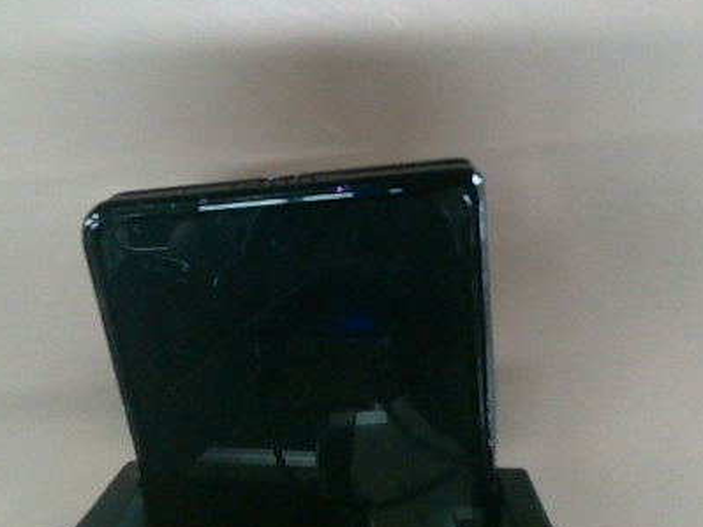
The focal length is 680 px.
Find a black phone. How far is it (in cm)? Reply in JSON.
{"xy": [296, 319], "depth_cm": 12.3}
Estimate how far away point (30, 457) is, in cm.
20.4
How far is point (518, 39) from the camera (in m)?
0.167
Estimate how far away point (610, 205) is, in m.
0.181
